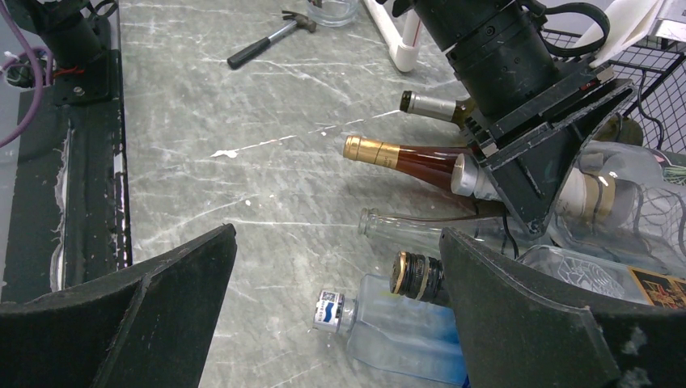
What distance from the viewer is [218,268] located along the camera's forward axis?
5.19 inches

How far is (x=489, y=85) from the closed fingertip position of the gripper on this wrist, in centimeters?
15.8

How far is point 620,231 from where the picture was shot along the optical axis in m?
0.238

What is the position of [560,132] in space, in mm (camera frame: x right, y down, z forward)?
(140, -39, 231)

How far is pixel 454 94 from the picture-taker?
0.544 m

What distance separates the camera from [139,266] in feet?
0.327

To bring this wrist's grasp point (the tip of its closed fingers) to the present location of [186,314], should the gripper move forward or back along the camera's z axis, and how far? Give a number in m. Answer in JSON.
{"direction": "back", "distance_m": 0.042}

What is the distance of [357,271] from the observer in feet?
1.273

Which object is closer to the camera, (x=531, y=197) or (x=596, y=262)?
(x=596, y=262)

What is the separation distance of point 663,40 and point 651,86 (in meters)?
0.262

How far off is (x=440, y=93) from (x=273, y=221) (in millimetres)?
326

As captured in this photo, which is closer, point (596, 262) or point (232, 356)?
point (596, 262)

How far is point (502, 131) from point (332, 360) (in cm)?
25.9

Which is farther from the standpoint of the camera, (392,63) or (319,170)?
(392,63)

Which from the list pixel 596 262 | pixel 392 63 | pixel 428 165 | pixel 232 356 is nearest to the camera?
pixel 596 262

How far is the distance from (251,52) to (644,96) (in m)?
0.554

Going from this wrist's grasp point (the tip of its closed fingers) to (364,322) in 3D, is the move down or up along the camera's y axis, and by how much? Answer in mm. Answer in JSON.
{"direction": "down", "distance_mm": 86}

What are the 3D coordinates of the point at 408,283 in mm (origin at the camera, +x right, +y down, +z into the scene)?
(37, 57, 218)

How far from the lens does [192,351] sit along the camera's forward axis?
11.1cm

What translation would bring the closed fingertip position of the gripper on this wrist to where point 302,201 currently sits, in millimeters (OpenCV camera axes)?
(-51, -7, 281)

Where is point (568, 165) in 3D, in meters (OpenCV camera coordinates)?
(0.151, -0.019, 0.240)

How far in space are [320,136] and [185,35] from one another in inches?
12.40

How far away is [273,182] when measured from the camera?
442mm

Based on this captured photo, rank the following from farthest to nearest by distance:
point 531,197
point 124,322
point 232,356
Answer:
point 232,356
point 531,197
point 124,322

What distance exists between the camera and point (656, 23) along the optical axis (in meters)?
0.205

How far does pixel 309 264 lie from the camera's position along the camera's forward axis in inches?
15.30

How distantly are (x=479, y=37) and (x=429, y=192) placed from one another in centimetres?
24.8
